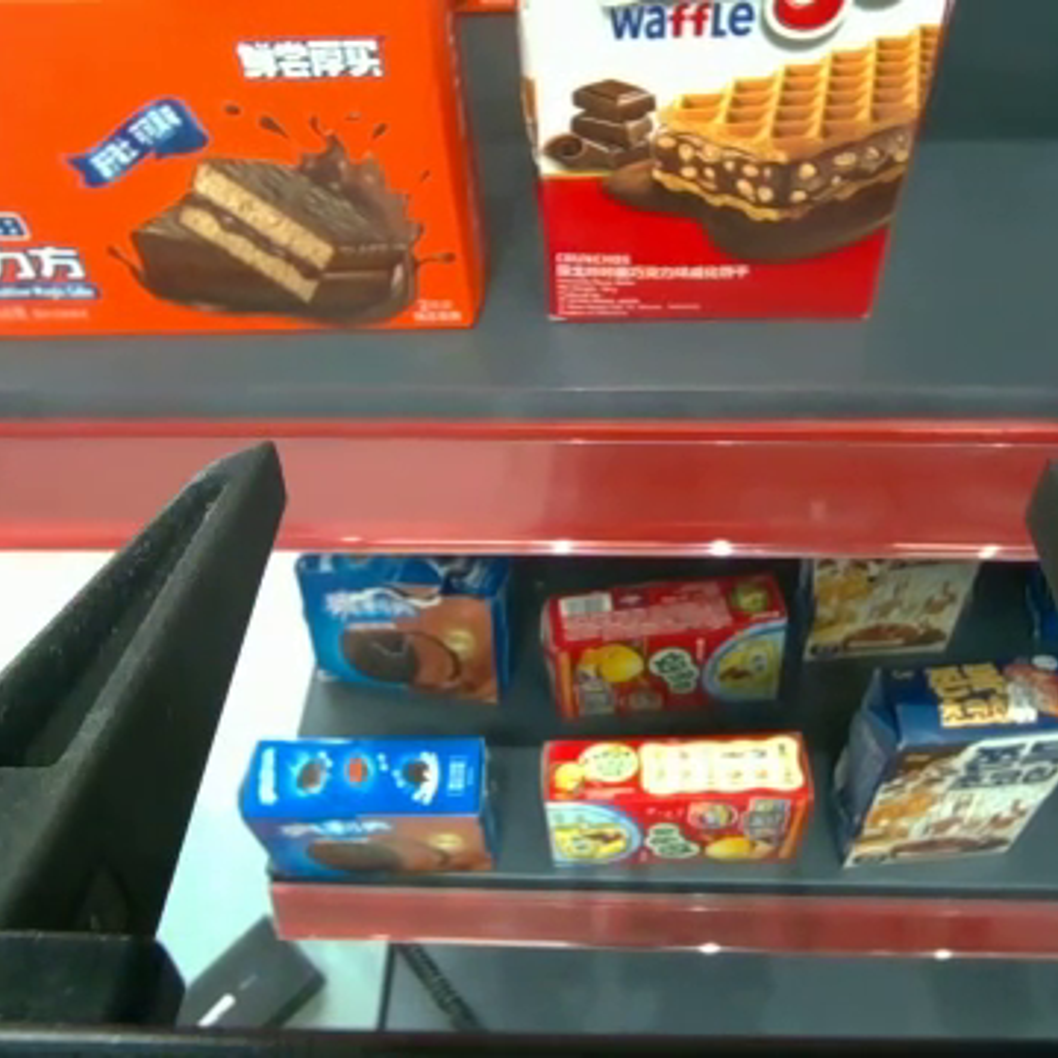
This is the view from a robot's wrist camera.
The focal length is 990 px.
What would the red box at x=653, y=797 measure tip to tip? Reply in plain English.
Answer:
It measures roughly 139 millimeters.
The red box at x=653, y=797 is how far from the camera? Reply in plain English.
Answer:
It's about 524 millimeters away.
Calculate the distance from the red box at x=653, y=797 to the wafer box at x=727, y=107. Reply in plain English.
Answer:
It comes to 377 millimeters.
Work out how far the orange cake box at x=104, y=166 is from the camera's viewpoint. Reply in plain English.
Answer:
Looks like 250 millimeters.
